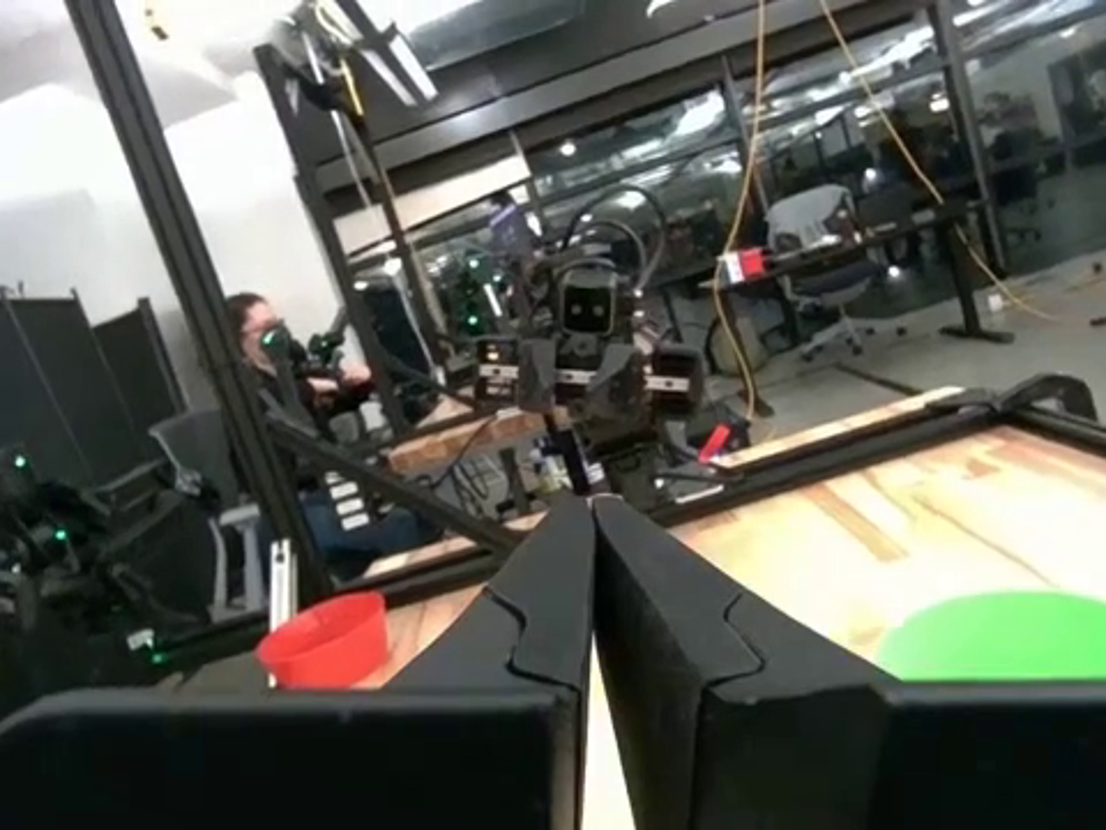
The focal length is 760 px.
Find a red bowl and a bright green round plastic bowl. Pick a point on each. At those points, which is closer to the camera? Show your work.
Red bowl: at (321, 653), depth ≈ 63.1 cm
Bright green round plastic bowl: at (1012, 635), depth ≈ 37.9 cm
Depths: 37.9 < 63.1
Closer to the camera: bright green round plastic bowl
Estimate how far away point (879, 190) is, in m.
4.120
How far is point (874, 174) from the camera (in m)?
4.116
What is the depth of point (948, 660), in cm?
38.6
